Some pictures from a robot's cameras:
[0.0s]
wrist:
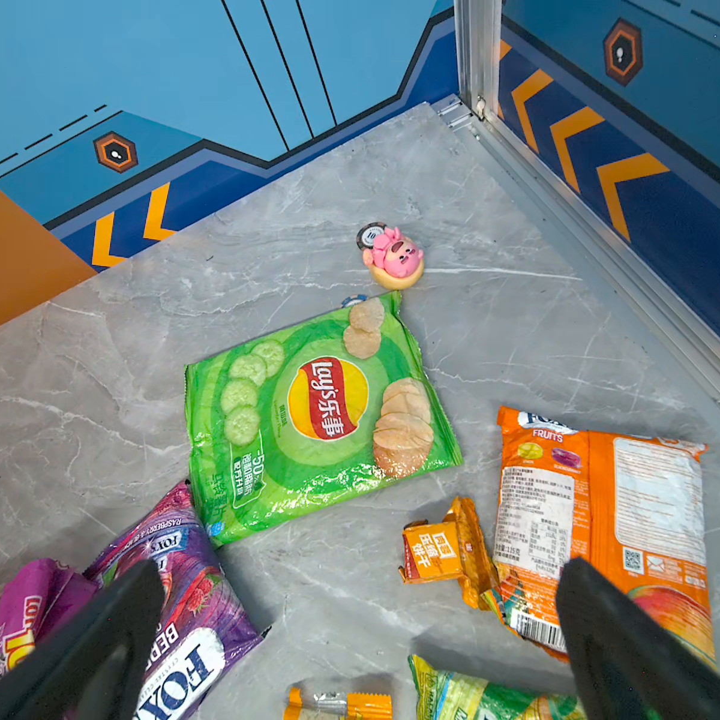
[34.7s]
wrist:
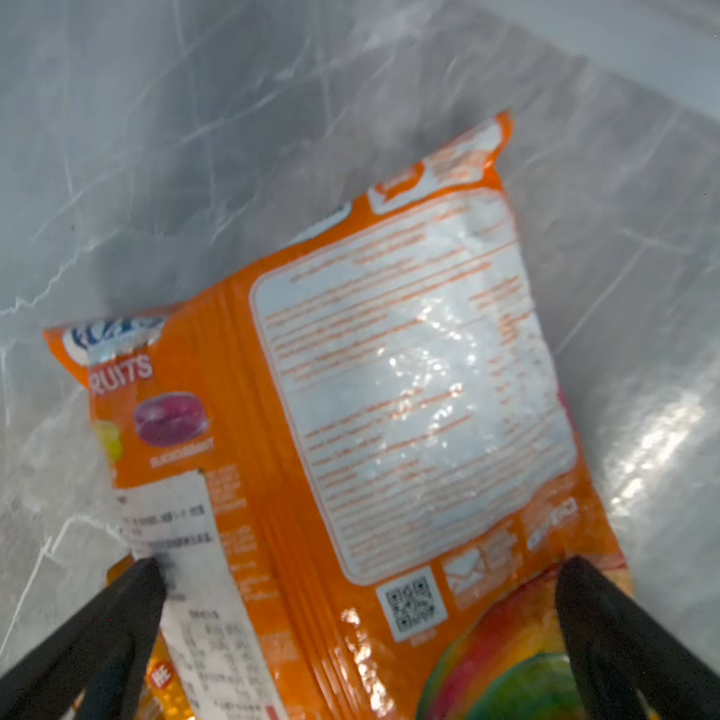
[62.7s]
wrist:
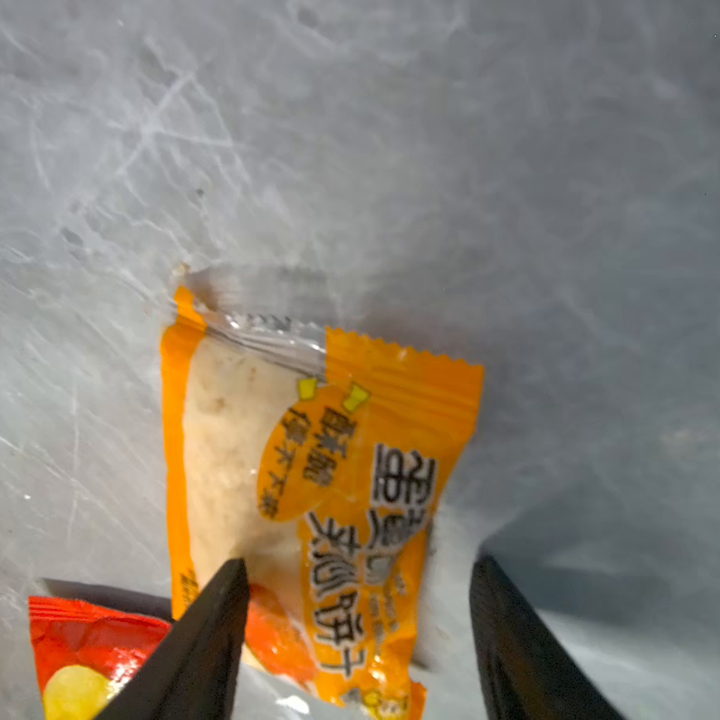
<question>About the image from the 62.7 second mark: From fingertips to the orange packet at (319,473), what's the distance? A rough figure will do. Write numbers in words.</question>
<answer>Three centimetres.</answer>
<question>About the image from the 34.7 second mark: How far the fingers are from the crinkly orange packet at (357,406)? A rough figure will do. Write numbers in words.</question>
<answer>Four centimetres.</answer>
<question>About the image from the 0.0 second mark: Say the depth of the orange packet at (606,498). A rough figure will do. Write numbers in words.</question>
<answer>Twenty-five centimetres.</answer>
